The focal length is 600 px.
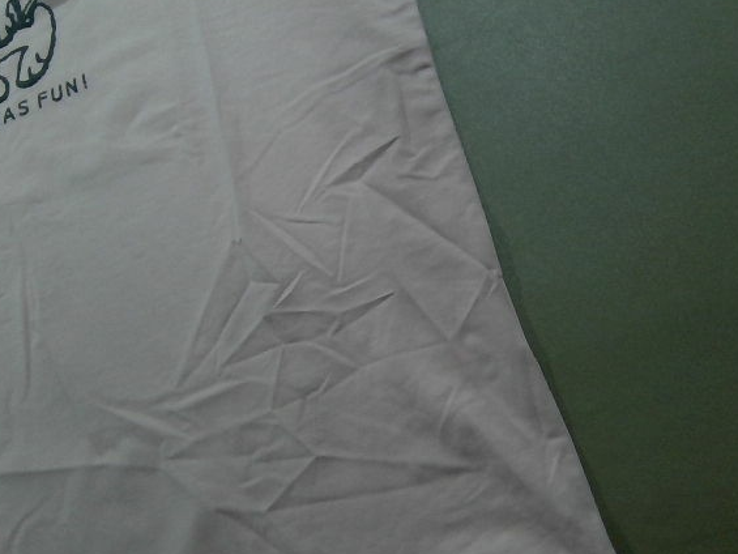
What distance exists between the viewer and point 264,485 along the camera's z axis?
0.866 ft

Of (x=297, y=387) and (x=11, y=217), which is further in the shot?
(x=11, y=217)

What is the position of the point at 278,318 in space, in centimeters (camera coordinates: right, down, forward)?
(-4.1, 1.9, 27.8)

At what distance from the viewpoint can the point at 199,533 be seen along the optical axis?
0.875ft

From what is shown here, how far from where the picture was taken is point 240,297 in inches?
11.27

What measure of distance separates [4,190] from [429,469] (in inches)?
10.87

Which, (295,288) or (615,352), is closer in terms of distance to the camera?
(615,352)

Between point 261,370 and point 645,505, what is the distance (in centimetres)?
16.5

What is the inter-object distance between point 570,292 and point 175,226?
0.191 meters

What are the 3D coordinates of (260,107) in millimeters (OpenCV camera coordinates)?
(-55, -86, 307)

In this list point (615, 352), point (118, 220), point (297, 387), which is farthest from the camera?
point (118, 220)

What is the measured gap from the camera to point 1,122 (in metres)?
0.351

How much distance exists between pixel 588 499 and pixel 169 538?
0.586 ft

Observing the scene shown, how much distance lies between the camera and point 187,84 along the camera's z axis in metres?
0.322

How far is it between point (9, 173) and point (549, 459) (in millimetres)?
318

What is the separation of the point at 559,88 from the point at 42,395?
0.288m

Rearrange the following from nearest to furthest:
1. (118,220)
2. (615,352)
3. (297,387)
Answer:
(615,352)
(297,387)
(118,220)

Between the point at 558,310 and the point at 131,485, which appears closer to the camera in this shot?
the point at 558,310

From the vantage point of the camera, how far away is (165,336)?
29.2cm

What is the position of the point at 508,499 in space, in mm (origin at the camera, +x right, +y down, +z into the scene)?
(54, 87, 236)

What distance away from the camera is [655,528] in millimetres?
221

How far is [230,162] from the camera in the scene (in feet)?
0.997

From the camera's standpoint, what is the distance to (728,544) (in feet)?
0.701
